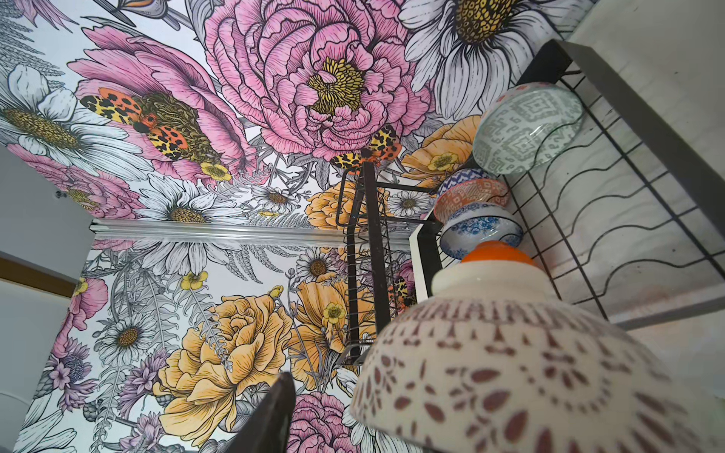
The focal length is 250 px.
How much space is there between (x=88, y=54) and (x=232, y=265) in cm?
51.9

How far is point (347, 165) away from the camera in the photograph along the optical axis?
0.576 meters

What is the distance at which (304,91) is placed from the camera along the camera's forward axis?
16.50 inches

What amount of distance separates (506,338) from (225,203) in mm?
745

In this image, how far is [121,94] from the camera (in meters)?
0.416

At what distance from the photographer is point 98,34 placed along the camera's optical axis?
34.2 centimetres

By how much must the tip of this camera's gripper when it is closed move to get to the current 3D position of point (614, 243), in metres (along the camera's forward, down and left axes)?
(0.167, -0.045, -0.267)

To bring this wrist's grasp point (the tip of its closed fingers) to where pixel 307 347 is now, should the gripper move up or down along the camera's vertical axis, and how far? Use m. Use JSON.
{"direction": "down", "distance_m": 0.240}

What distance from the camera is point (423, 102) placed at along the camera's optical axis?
0.443m

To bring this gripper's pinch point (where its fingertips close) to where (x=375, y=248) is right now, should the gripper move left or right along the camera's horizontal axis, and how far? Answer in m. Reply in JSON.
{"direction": "right", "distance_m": 0.024}

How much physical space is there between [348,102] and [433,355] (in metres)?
0.445

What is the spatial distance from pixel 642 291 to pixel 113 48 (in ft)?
2.260

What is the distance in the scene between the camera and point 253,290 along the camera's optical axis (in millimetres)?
751

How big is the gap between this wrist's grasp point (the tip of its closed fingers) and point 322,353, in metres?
0.681

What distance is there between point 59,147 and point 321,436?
82.0cm

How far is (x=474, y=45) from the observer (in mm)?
364

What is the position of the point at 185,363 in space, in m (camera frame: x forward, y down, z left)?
(0.650, 0.303, 0.435)

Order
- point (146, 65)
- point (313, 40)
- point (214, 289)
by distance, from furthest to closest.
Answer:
1. point (214, 289)
2. point (146, 65)
3. point (313, 40)

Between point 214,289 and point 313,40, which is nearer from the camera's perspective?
point 313,40

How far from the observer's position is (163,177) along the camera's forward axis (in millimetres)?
589

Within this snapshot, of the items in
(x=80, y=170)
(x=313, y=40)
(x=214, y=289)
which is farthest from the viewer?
(x=214, y=289)

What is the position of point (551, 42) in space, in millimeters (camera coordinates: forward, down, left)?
(288, -206, -222)

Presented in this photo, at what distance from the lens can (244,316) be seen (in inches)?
28.31

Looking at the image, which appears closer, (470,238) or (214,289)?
(470,238)

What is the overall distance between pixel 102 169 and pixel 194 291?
0.340 meters

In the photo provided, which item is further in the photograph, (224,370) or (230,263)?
(230,263)

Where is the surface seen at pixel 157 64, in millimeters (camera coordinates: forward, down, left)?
(376, -238, 294)
